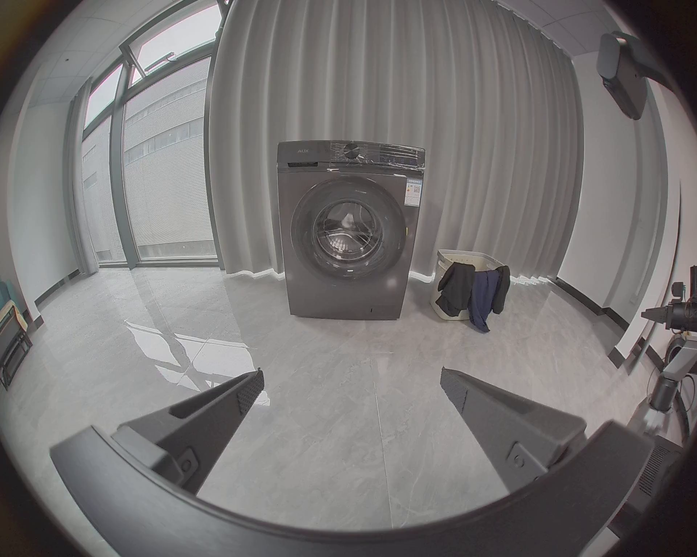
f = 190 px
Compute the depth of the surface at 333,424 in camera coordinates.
That's 20 in.
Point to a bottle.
I can't spot any bottle.
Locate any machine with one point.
349,232
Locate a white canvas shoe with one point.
I can't tell, because I don't see any white canvas shoe.
